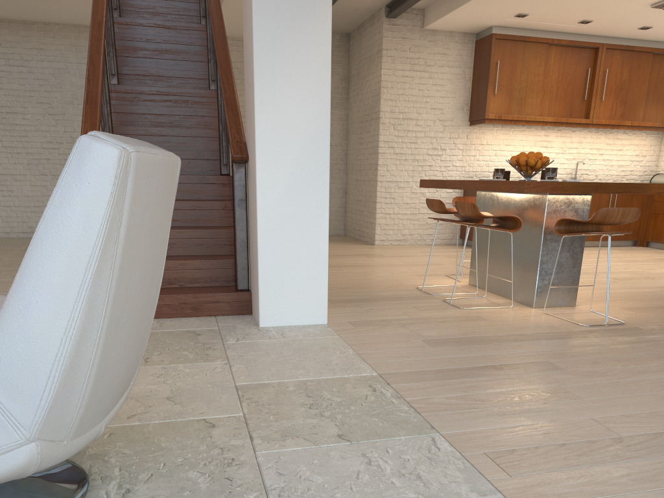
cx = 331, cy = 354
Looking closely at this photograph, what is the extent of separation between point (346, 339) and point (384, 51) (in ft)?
18.4

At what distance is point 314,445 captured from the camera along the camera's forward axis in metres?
2.02

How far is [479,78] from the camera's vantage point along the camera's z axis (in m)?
7.60

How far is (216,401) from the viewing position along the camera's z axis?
2397 mm

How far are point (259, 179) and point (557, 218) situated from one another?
2.21m

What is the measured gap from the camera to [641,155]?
8812 millimetres

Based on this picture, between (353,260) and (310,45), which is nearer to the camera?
(310,45)

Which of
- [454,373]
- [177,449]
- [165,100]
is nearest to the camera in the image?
[177,449]

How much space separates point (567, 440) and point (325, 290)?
6.37 feet

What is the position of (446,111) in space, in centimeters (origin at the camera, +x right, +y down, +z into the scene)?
(158, -337, 782)

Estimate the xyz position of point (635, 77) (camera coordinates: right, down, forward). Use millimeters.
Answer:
(4257, -3889, 7939)

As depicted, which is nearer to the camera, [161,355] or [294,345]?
[161,355]

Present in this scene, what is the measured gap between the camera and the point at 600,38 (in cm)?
765

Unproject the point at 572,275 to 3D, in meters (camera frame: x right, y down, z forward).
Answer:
(1.82, -0.59, 4.27)

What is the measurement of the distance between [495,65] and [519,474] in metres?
7.10

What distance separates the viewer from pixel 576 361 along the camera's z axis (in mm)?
3022

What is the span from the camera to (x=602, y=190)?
12.3ft

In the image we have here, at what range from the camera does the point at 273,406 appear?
2.35 meters

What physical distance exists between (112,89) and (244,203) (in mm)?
2336

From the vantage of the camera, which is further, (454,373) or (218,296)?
(218,296)

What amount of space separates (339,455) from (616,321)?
9.27ft

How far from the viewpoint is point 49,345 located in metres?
1.18

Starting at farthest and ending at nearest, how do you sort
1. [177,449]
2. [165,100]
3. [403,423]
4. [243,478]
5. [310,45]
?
[165,100], [310,45], [403,423], [177,449], [243,478]
